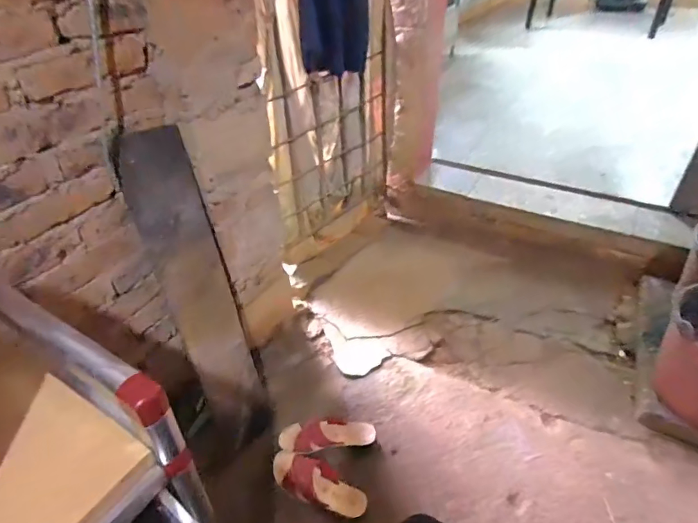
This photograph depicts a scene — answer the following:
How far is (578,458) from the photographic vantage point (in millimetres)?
1110

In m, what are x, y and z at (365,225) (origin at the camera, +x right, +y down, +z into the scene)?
(0.075, -0.163, 2.024)

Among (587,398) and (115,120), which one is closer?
(115,120)

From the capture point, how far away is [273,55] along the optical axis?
1.278m

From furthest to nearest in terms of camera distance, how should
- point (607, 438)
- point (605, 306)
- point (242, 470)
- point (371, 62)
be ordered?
point (605, 306) → point (371, 62) → point (607, 438) → point (242, 470)

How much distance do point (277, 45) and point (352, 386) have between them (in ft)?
3.307

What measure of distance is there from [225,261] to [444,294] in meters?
1.402

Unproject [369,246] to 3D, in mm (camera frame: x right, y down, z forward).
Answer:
(97, -74, 2138)

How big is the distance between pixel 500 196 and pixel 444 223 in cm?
30.1

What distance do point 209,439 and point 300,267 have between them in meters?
0.868

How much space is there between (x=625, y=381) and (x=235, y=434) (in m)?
1.084

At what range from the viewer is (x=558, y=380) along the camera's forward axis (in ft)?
4.648

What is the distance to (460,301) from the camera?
2.218 m

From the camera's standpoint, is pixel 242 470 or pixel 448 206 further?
pixel 448 206

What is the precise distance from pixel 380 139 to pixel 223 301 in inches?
44.34

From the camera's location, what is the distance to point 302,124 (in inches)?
57.26

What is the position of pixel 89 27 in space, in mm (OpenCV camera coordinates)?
(-431, -389, 727)

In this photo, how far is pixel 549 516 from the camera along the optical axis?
39.65 inches

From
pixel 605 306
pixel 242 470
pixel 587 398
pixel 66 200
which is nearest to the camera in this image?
pixel 66 200

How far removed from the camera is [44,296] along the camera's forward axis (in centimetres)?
80.1

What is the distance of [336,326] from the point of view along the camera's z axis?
1.442 meters

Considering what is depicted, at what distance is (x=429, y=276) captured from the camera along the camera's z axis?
2235 mm
